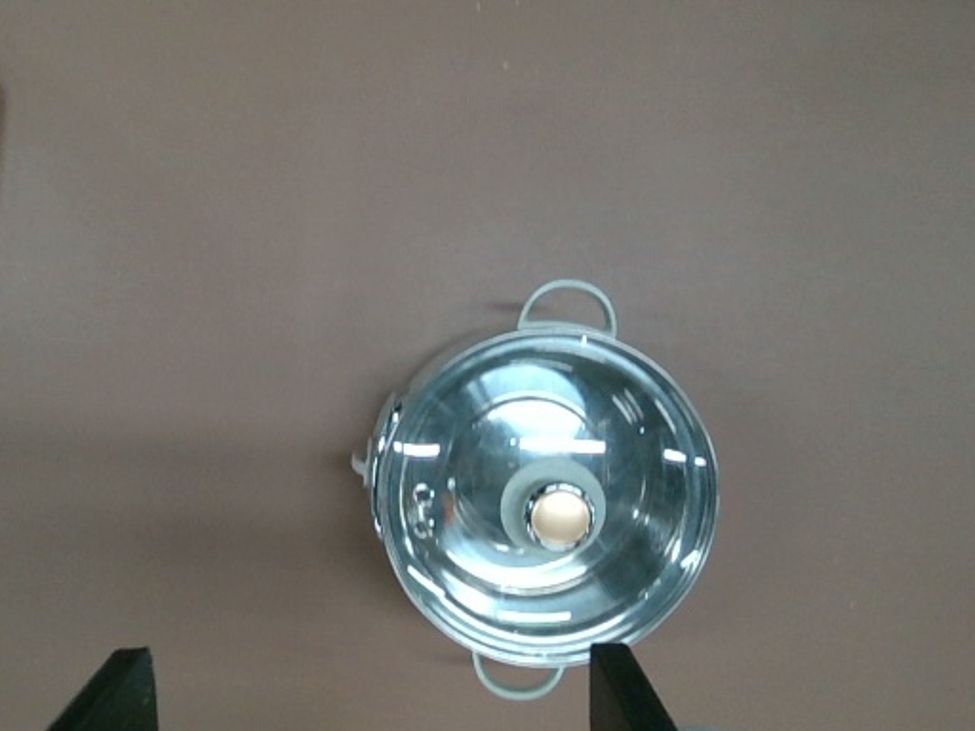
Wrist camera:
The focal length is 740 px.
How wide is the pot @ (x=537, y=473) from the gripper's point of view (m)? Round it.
approximately 0.25 metres
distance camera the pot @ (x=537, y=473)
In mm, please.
approximately 493 millimetres
